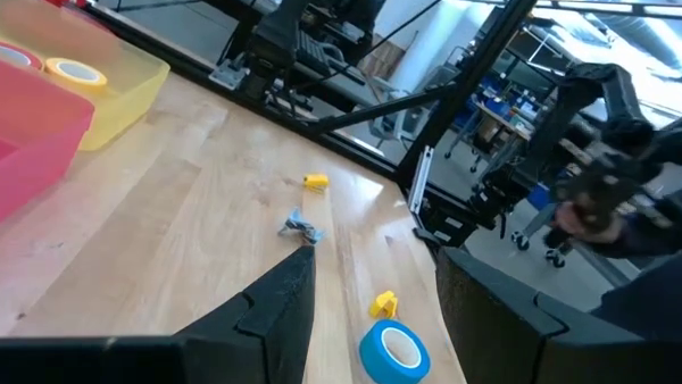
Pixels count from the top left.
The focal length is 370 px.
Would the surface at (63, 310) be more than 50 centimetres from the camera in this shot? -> no
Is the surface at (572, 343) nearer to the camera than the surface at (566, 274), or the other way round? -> the surface at (572, 343)
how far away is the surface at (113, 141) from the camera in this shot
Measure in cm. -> around 40.7 centimetres
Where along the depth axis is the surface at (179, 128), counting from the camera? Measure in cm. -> around 50.7 centimetres
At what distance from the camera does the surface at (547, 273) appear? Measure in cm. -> around 357.2 centimetres
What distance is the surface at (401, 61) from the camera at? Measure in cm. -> around 481.2 centimetres
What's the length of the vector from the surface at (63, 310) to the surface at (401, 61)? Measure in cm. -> around 500.6 centimetres
